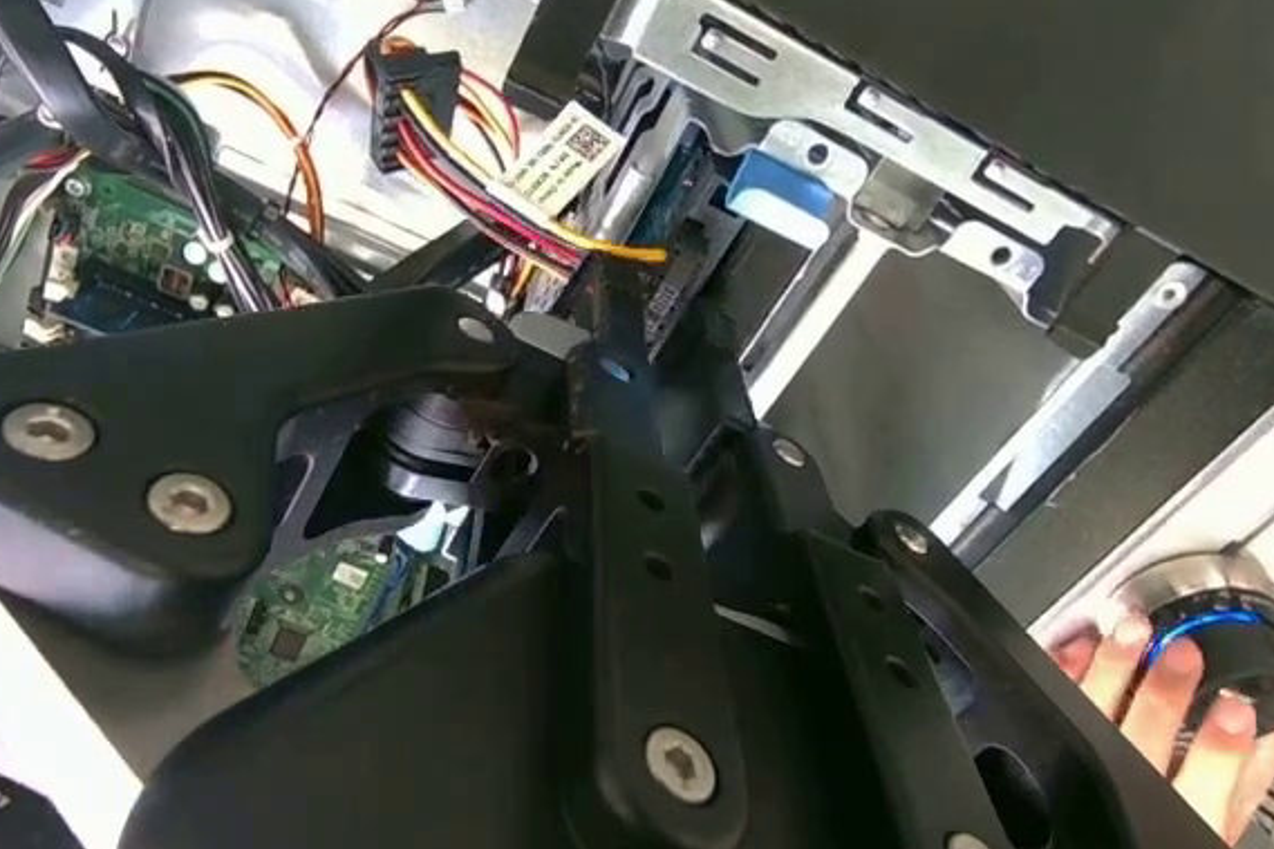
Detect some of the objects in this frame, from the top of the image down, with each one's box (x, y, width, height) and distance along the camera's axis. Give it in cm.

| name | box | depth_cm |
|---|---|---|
| black cable connector | [367, 47, 94, 125] | 16.1 |
| multicolored wire bundle | [399, 69, 268, 222] | 15.7 |
| multicolored wire bundle | [172, 69, 155, 173] | 27.9 |
| blue plastic latch | [725, 150, 112, 101] | 13.6 |
| green circuit board | [67, 170, 215, 121] | 30.1 |
| silver metal bracket | [931, 262, 276, 282] | 14.8 |
| green circuit board | [237, 538, 157, 147] | 39.4 |

